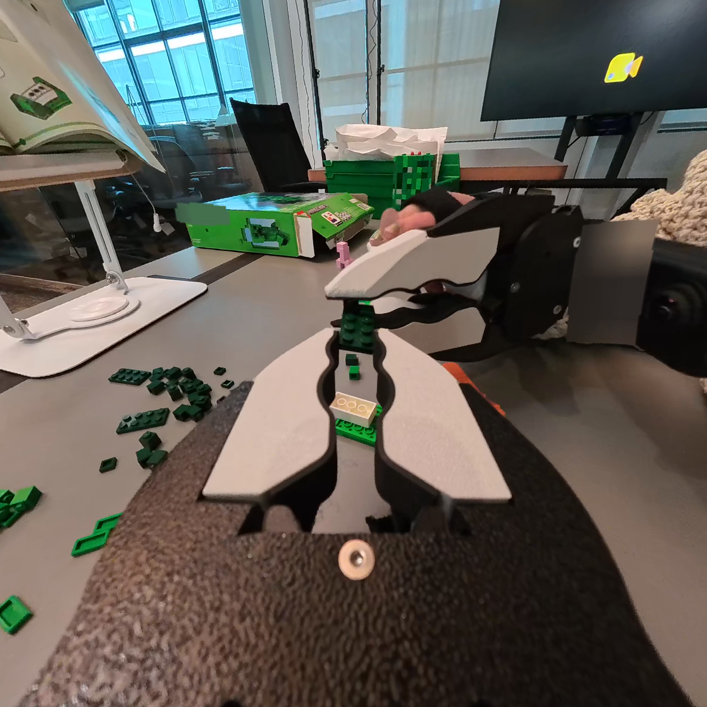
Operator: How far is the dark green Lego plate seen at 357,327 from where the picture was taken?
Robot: The dark green Lego plate seen at 357,327 sits 142 millimetres from the camera.
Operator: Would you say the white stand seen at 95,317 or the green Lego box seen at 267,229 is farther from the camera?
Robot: Of the white stand seen at 95,317 and the green Lego box seen at 267,229, the one with the larger depth is the green Lego box.
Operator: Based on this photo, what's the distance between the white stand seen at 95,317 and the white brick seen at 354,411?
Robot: Going straight from the white stand seen at 95,317 to the white brick seen at 354,411 covers 350 millimetres.
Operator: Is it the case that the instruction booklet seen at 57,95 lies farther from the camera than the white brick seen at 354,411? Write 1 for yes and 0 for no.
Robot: 1
